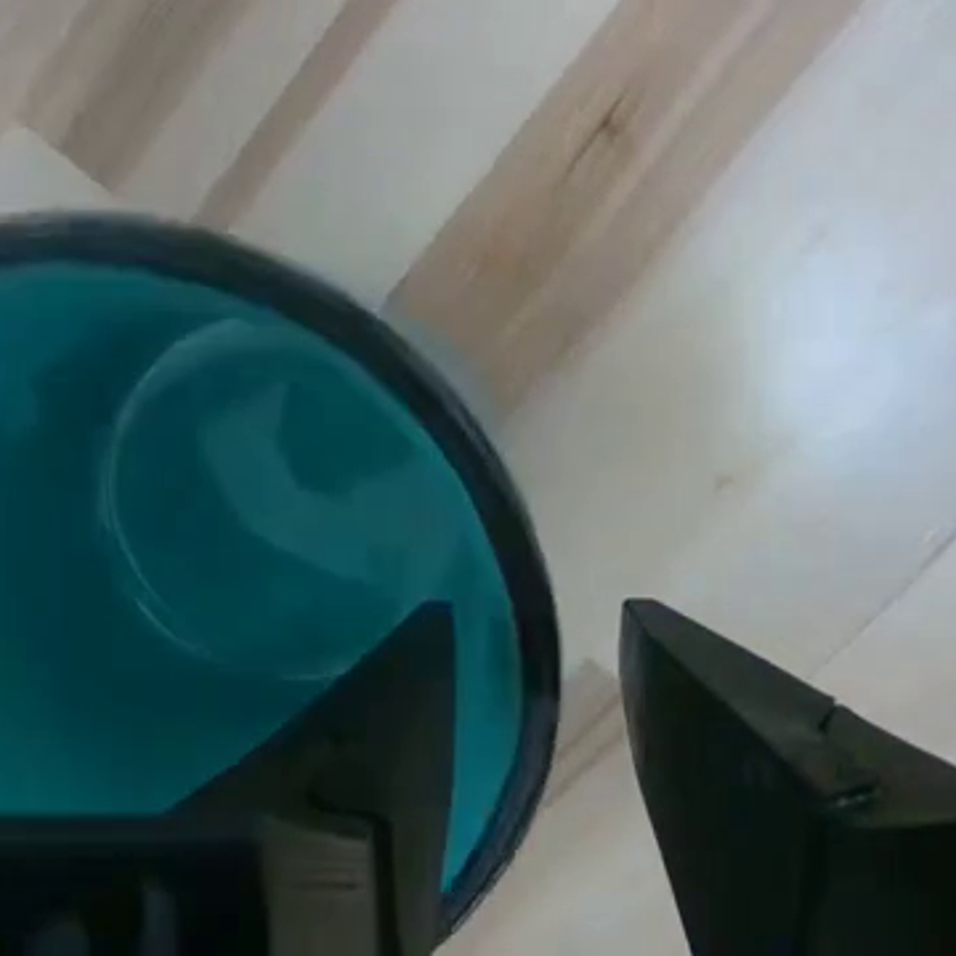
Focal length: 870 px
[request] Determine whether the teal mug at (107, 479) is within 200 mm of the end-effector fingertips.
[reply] yes
